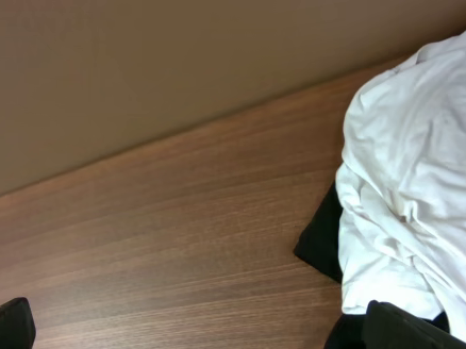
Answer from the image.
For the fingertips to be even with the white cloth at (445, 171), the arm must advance 215 millimetres.
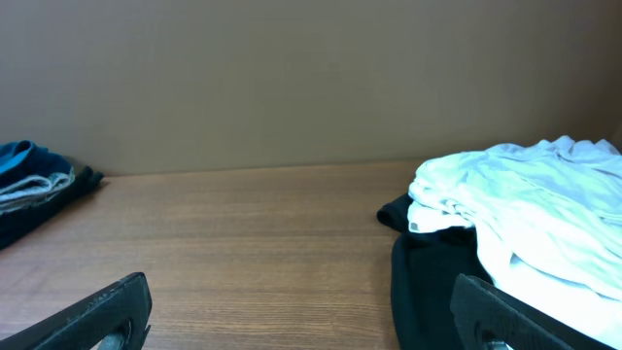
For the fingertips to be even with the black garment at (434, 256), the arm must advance 197 millimetres.
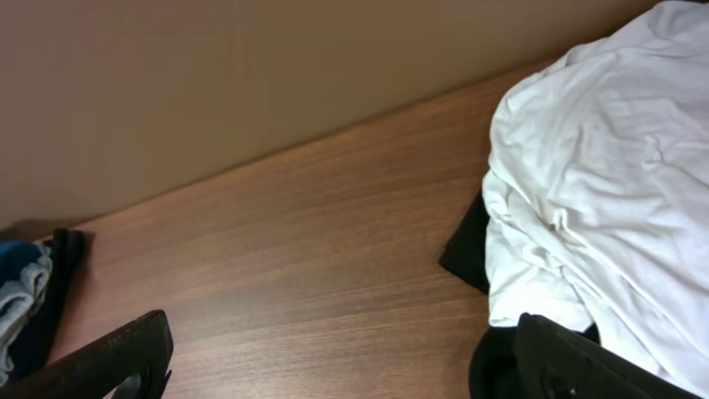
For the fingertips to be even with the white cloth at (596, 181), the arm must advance 213 millimetres.
